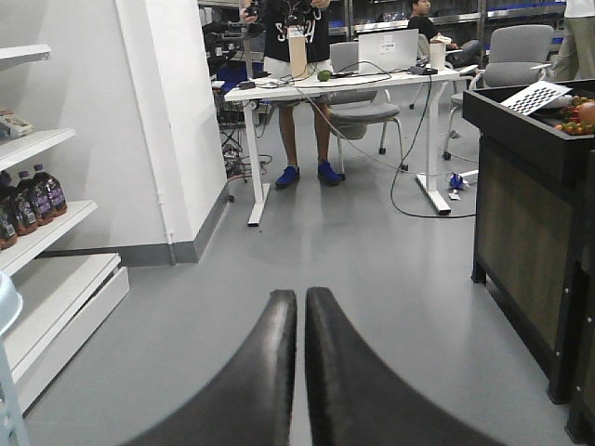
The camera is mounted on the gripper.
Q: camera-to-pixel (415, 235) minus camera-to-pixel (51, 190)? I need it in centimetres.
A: Pixel (415, 235) is more remote from the camera than pixel (51, 190) by 58 cm.
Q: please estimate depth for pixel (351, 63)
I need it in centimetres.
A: From where the picture was taken, pixel (351, 63) is about 301 cm away.
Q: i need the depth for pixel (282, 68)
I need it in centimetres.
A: The depth of pixel (282, 68) is 287 cm.
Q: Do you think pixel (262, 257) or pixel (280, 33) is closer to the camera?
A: Between pixel (262, 257) and pixel (280, 33), the one more in the foreground is pixel (262, 257).
